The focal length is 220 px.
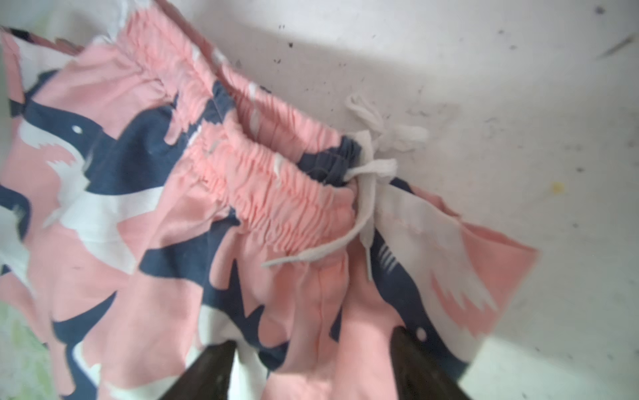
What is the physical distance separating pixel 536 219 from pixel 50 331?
248 mm

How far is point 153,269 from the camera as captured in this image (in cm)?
8.7

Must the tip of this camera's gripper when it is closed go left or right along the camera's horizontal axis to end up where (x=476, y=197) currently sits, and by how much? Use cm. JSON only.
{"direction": "right", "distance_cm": 7.4}

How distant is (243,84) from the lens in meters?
0.086

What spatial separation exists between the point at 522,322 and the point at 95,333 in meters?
0.202

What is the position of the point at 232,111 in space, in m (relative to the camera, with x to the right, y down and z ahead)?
(-0.029, -0.034, 0.081)

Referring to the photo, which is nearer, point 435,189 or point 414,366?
point 414,366

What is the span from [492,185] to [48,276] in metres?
0.221

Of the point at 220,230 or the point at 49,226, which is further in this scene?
the point at 49,226

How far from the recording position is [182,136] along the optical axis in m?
0.096

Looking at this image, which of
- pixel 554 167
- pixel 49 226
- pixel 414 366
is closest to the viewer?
pixel 414 366

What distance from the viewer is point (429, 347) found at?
7.8cm

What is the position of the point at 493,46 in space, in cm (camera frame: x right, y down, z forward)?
(7.5, -6.4, 9.4)

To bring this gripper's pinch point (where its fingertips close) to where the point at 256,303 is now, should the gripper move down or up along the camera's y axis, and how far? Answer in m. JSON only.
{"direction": "up", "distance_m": 0.019}

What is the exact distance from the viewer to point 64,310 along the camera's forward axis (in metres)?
0.115

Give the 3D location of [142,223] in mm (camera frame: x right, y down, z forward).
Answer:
(-81, 6, 105)

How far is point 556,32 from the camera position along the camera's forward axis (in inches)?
3.46

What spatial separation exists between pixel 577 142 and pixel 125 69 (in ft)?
0.648

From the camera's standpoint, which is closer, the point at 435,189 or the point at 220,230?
the point at 220,230

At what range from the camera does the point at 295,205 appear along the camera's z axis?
7.6 cm

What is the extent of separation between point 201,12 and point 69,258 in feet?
0.474

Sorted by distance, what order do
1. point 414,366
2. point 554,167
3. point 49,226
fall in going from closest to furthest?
point 414,366, point 554,167, point 49,226

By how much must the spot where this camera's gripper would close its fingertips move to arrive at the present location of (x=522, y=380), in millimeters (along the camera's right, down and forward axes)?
(96, 22, 7)

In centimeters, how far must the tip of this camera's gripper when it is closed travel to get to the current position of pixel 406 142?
9.4

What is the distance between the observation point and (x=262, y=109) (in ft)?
0.275

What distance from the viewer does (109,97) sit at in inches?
4.21
